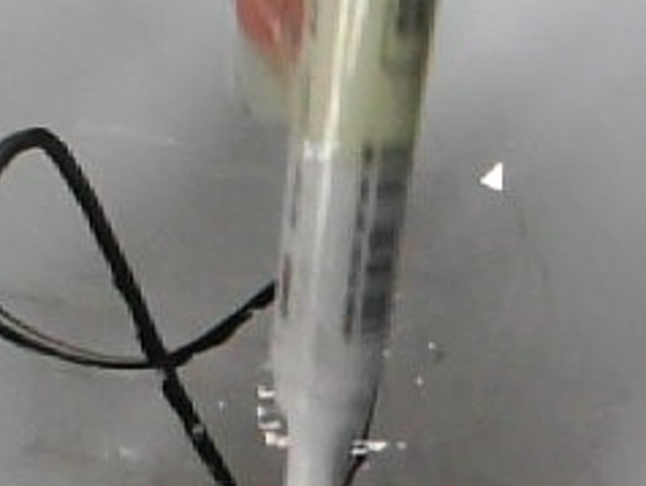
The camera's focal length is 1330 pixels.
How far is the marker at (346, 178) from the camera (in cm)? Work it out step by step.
Real span ~ 1.3 cm
Opposite edges: (288, 170), (407, 187)
Span in the image = sqrt((407 - 288)**2 + (187 - 170)**2) = 120 px
Distance from the camera = focal length * real span / span in the image = 1330 * 1.3 / 120 = 14.4 cm
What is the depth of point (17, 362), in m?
0.203
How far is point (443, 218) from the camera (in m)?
0.262
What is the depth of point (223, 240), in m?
0.232
